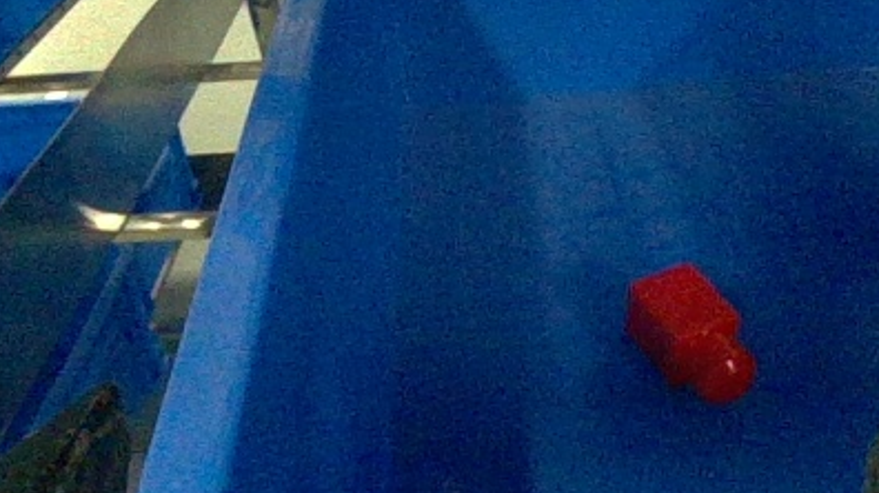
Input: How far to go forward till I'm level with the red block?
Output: The red block is 220 millimetres ahead.
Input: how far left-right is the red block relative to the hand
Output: Roughly 97 millimetres to the right.
